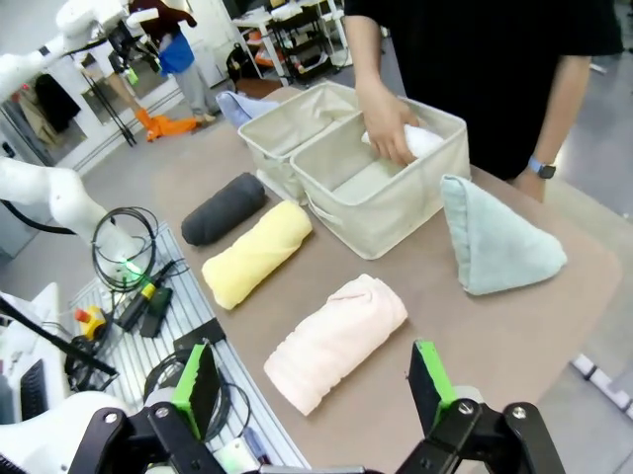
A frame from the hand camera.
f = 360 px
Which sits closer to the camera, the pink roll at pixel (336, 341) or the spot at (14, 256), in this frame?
The pink roll at pixel (336, 341)
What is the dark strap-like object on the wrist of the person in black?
A watch
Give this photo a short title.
Rolled towels and a fabric bin
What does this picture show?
A person in black reaches into a cream fabric bin on a brown table with rolled cloths around it, while white robot arms stand to the left and a gripper's jaws show at the bottom.
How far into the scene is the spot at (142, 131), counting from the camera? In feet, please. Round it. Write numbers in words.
Thirteen feet
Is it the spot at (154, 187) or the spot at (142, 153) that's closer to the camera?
The spot at (154, 187)
